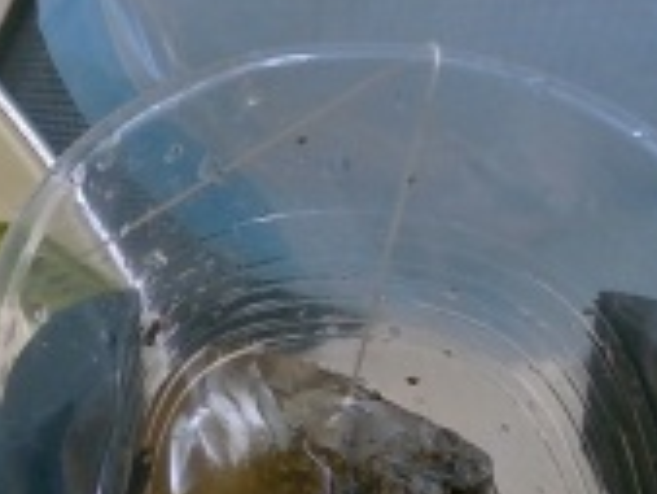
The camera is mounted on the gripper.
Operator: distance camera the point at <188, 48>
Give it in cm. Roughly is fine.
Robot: 19 centimetres or so.
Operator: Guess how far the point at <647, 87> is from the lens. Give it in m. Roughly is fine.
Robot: The point at <647, 87> sits about 0.15 metres away.
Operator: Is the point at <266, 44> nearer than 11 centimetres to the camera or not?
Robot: No.
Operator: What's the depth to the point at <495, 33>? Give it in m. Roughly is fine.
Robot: 0.15 metres.
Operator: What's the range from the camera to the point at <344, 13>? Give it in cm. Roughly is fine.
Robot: I'd estimate 17 centimetres.
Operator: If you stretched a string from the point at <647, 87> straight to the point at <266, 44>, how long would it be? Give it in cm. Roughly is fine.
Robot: About 8 centimetres, straight-line.
